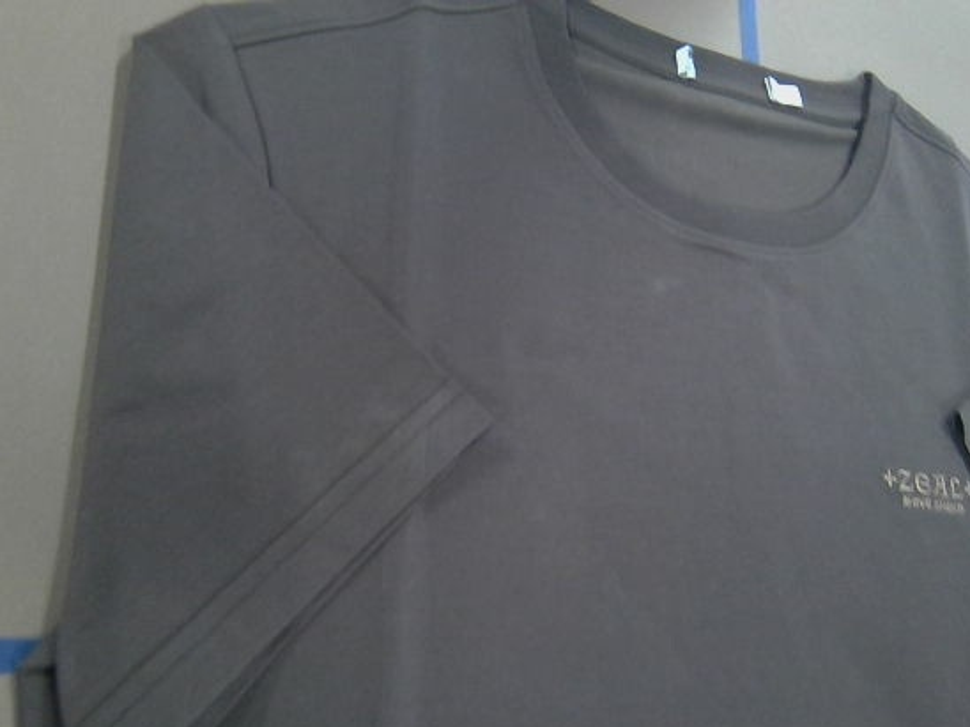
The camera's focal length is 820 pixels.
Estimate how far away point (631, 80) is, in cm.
36.6
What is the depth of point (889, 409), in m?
0.375
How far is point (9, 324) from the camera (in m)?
0.253
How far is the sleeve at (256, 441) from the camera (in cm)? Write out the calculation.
Physical span ≈ 11.7 cm
Edge pixels: (87, 420), (449, 467)
Apparent span = √((449 - 87)² + (467 - 420)²) = 365 px
Distance from the camera = focal length × physical span / apparent span = 820 × 11.7 / 365 = 26.3 cm
